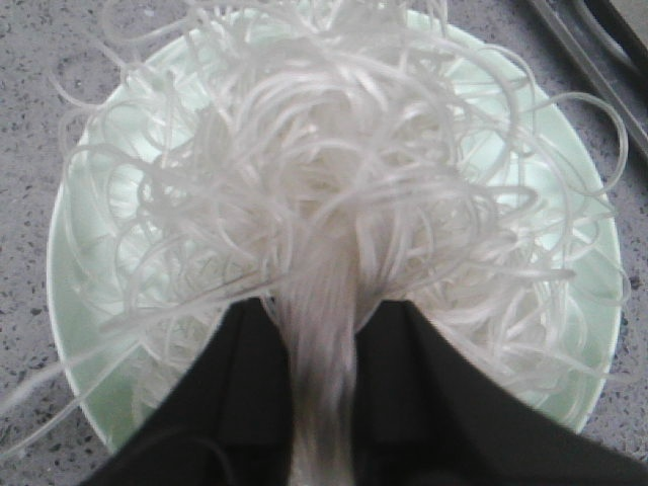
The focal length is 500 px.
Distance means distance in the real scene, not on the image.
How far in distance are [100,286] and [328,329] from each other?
0.299 ft

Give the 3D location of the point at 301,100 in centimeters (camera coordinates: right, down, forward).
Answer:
(-0.6, -3.1, 12.7)

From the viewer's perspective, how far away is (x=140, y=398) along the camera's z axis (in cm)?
14.6

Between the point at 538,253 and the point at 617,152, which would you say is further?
the point at 617,152

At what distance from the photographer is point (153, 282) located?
157 millimetres

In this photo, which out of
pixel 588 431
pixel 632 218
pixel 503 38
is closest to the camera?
pixel 588 431

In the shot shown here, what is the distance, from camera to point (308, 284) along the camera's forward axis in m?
0.11

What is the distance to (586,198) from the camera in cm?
17.2

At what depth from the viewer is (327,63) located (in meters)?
0.13

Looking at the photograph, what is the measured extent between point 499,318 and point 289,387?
0.261 ft

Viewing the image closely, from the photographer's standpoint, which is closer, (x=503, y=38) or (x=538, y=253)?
(x=538, y=253)

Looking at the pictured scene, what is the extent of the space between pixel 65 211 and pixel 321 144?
88mm

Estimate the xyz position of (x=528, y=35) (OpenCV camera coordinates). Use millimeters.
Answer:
(87, -79, 214)

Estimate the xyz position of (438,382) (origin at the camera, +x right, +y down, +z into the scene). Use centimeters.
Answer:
(1.8, 2.6, 8.1)

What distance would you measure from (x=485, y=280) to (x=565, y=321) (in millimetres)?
46

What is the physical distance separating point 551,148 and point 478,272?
0.228ft

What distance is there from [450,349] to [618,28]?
15.2cm

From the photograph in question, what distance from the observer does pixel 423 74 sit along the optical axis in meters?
0.14

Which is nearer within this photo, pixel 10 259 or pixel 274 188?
pixel 274 188

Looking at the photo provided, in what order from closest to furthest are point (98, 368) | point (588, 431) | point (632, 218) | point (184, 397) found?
point (184, 397), point (98, 368), point (588, 431), point (632, 218)

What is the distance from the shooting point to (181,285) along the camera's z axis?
0.15 m

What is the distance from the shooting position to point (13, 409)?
6.15 inches

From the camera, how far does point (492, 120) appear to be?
0.17m
